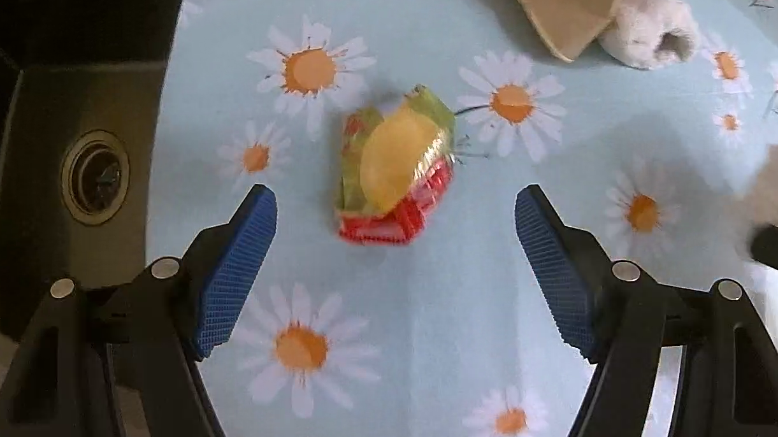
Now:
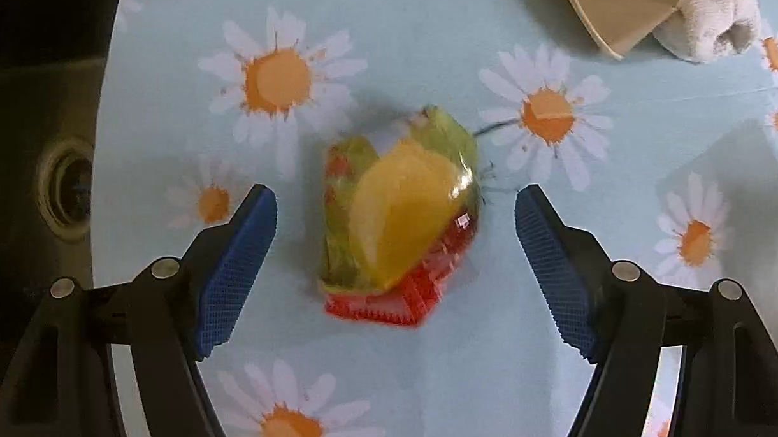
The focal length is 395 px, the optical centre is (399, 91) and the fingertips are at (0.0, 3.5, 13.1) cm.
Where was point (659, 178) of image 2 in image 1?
[607, 158]
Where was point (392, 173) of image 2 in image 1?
[393, 131]
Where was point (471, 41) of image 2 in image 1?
[455, 46]
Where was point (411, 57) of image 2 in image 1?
[409, 56]
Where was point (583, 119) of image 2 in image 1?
[540, 107]
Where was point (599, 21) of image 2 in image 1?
[551, 32]
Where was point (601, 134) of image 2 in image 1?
[556, 120]
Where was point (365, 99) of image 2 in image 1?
[374, 84]
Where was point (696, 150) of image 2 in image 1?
[642, 138]
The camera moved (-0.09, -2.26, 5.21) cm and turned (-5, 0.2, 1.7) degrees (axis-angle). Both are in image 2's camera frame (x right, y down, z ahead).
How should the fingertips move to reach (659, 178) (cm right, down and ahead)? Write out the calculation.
Match in image 1: (607, 158)
Lens distortion: too large to triangulate
Depth by eye ≈ 14.2 cm
Right of the camera ≈ 11.4 cm
Down from the camera ≈ 3.8 cm
From the fingertips = (right, down, depth) − fingertips = (11.4, 3.8, 14.2) − (0.0, 3.5, 13.1) = (11.4, 0.3, 1.1) cm
Would closing now pinch that exact spot? no
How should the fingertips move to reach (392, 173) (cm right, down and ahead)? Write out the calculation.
Match in image 1: (393, 131)
Lens distortion: small
Without the rotation = (393, 131) rotated by (5, -0.2, -1.7) degrees = (392, 97)
Shift in y = 97 − 173 = -76 px
Pixels from centre = 97 − 91 = 6 px
Depth = (focal length × move down − pixels from centre × move ahead) ÷ shift = (395 × (-2.26) − 6 × 5.21) ÷ (-76) = (-892.7 − 31.26) ÷ (-76) = -923.96 ÷ (-76) = 12.2 cm
Right of the camera = (x − centre x) × depth ÷ focal length = (392 − 399) × 12.2 ÷ 395 = -0.2 cm
Down from the camera = (y − centre y) × depth ÷ focal length = (173 − 91) × 12.2 ÷ 395 = 2.5 cm
From the fingertips = (right, down, depth) − fingertips = (-0.2, 2.5, 12.2) − (0.0, 3.5, 13.1) = (-0.2, -1.0, -0.9) cm
Would closing now pinch that exact spot? maybe
